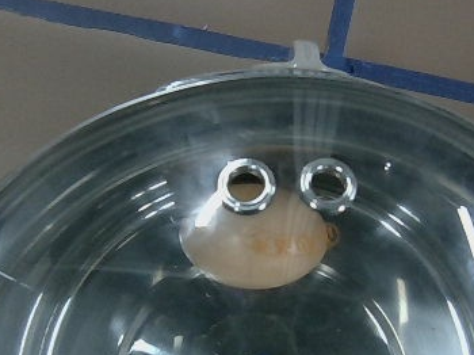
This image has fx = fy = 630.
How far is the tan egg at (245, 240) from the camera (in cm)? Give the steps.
True size ~ 5.9 cm
Edges: (182, 245), (328, 235)
Size in pixels = sqrt((328 - 182)**2 + (245 - 235)**2) = 146 px
Depth = focal length * true size / size in pixels = 630 * 5.9 / 146 = 25.5 cm
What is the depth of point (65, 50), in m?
0.304
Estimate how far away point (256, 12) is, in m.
0.308
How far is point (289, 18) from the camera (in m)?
0.309
